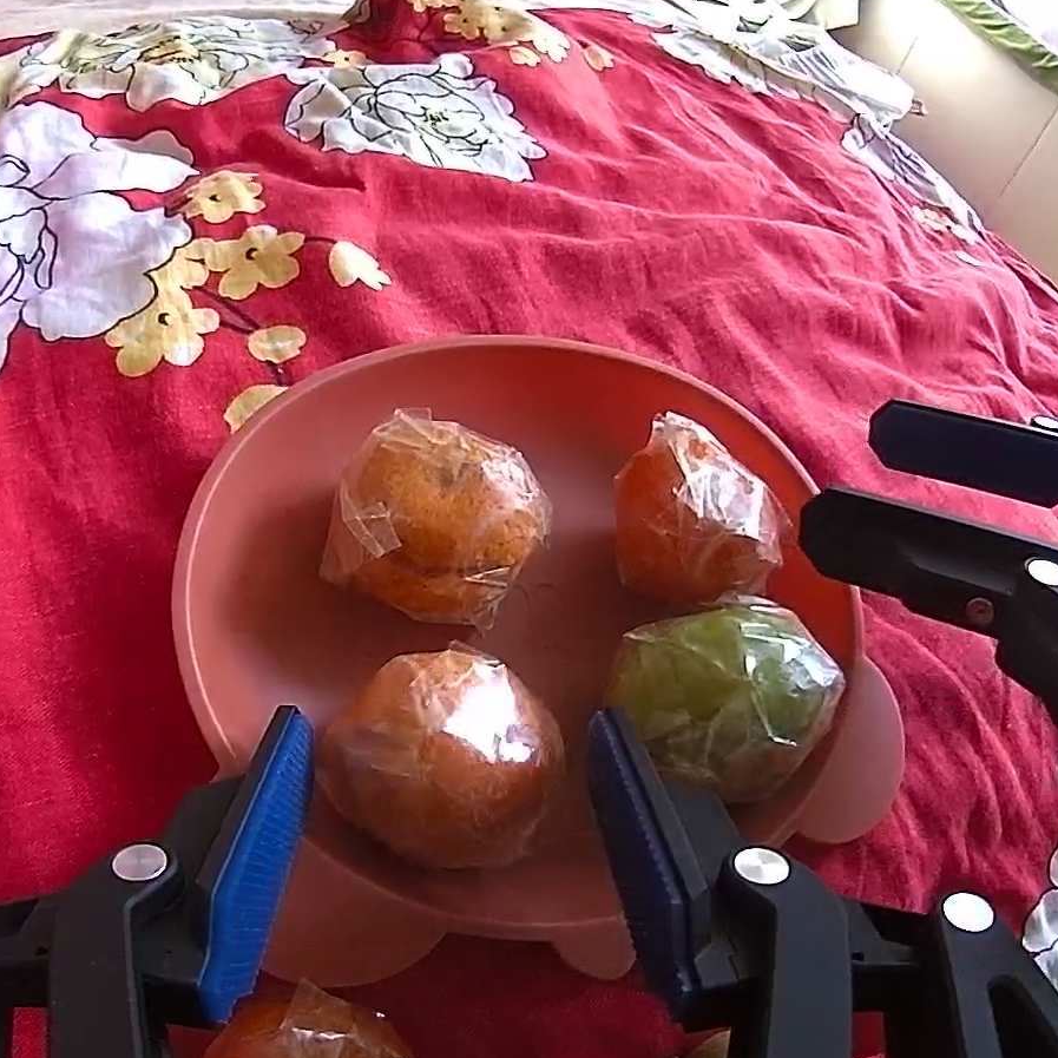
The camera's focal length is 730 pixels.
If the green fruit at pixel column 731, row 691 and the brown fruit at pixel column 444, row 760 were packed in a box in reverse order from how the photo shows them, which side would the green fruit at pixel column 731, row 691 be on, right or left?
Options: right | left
left
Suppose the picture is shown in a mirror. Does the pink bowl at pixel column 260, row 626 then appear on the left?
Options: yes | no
no
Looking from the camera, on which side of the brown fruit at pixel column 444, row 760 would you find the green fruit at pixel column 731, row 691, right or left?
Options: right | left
right
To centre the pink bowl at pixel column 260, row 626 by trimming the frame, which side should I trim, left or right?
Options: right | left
right
